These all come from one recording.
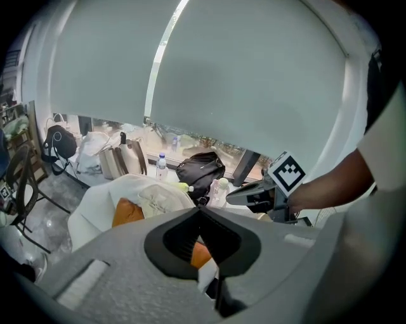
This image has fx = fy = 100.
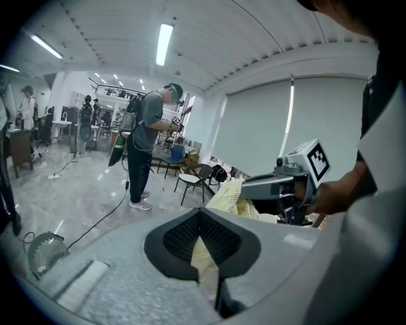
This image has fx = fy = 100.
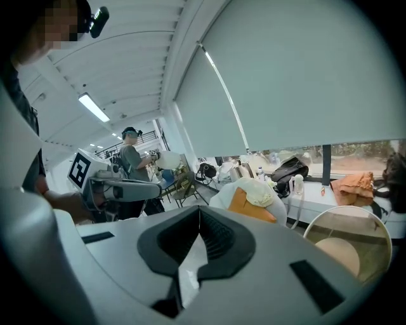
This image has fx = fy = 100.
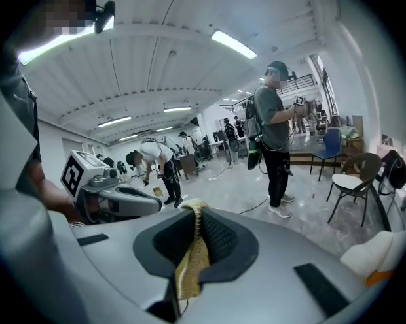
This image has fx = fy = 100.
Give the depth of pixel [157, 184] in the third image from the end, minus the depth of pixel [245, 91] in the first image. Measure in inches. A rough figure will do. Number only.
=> 53
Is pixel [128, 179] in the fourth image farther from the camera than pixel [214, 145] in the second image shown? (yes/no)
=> yes
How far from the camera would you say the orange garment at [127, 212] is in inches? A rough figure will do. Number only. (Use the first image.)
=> 14
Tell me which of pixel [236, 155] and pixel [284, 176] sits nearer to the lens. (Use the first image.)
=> pixel [284, 176]
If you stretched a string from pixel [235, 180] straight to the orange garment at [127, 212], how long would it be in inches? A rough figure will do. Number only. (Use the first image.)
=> 34
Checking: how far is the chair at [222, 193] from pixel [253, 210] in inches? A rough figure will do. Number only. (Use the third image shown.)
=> 20
